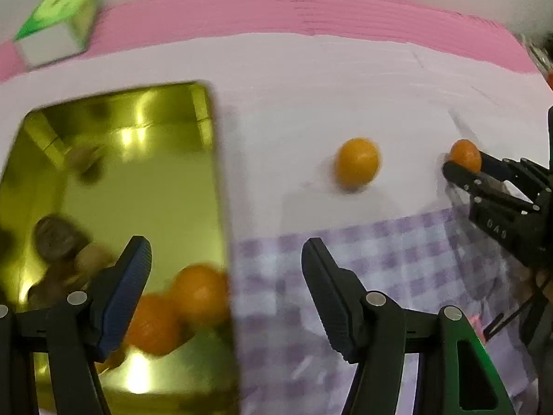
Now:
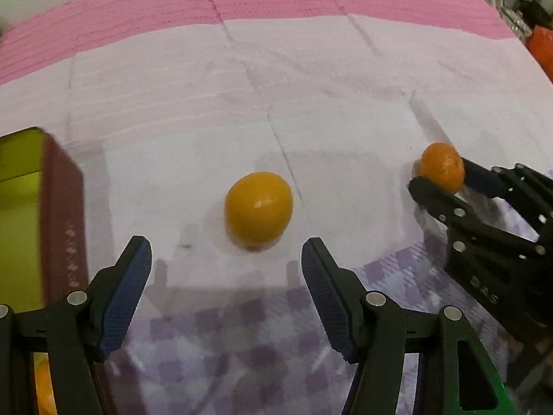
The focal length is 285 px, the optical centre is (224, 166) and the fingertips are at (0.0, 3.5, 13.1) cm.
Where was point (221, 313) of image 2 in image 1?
[331, 234]
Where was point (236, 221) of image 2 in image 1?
[344, 167]
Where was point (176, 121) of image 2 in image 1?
[289, 101]
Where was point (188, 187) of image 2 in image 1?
[303, 146]
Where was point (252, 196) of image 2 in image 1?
[356, 151]
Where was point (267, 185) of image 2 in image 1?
[364, 145]
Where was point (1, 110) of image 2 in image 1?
[117, 72]
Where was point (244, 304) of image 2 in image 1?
[346, 229]
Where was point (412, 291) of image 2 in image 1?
[443, 242]
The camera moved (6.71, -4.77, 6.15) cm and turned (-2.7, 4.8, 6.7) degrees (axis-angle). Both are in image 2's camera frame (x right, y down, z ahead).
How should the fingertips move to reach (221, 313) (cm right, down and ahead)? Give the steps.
In image 1: (331, 234)
Lens distortion: too large to triangulate
Estimated depth: about 13.9 cm
Right of the camera: about -0.1 cm
Down from the camera: about 7.9 cm
Offset = (right, down, depth) - fingertips = (-0.1, 7.9, 13.9) - (0.0, 3.5, 13.1) = (-0.1, 4.4, 0.8) cm
Would the fingertips close on that exact spot? no
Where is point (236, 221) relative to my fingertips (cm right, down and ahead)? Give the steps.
In image 1: (344, 167)
Lens distortion: too large to triangulate
Estimated depth: about 13.9 cm
Right of the camera = (x - centre x) * depth / focal length = (236 - 224) * 13.9 / 285 = 0.6 cm
Down from the camera = (y - centre y) * depth / focal length = (221 - 166) * 13.9 / 285 = 2.7 cm
Offset = (right, down, depth) - fingertips = (0.6, 2.7, 13.9) - (0.0, 3.5, 13.1) = (0.6, -0.8, 0.8) cm
Would the fingertips close on that exact spot? maybe
